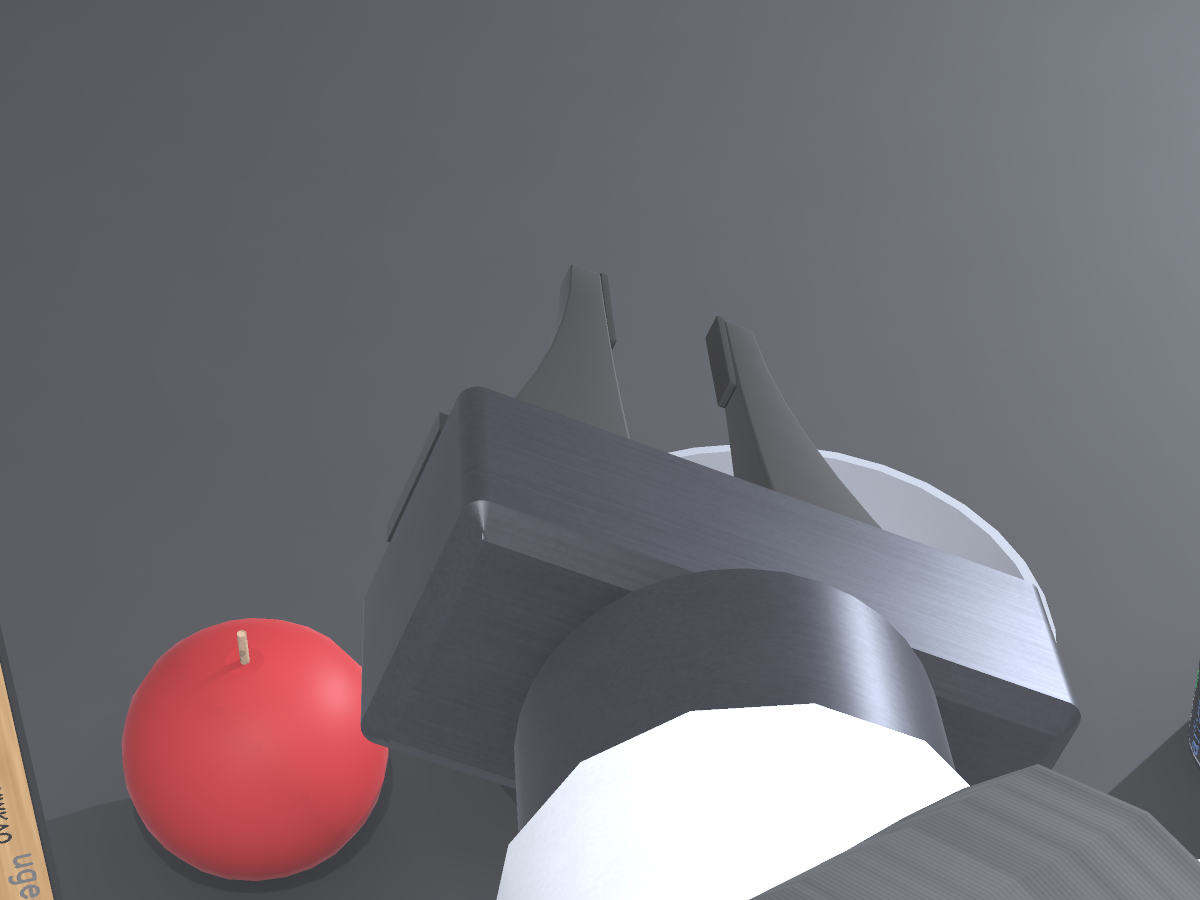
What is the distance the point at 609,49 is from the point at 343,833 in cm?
42.8

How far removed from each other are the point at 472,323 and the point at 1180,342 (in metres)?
0.24

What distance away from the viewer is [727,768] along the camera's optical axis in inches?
14.55

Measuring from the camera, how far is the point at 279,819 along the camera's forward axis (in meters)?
0.79

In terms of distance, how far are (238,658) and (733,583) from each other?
406 millimetres

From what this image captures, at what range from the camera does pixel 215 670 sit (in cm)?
79.9

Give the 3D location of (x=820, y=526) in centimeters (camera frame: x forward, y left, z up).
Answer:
(45.4, -3.3, -1.1)

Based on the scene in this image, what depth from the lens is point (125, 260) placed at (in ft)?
3.43

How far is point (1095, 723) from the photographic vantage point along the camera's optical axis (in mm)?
872

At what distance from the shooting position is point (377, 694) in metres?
0.43

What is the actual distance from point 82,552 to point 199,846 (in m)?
0.16

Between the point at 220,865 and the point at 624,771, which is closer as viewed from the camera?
the point at 624,771

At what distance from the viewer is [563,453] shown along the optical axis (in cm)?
43.9

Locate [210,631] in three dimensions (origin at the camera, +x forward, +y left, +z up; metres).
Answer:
(0.816, 0.105, -0.049)

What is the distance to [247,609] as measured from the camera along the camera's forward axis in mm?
912

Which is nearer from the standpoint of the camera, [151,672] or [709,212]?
[151,672]

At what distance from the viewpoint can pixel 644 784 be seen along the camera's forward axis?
373 mm

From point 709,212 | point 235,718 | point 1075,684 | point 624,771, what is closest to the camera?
point 624,771

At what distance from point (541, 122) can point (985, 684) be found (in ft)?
2.28

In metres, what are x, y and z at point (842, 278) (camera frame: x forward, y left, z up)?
(1.034, -0.083, 0.059)

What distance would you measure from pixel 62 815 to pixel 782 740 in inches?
20.08

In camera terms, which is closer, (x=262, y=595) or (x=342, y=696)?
(x=342, y=696)

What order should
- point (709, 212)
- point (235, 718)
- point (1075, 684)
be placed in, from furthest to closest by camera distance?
point (709, 212)
point (1075, 684)
point (235, 718)
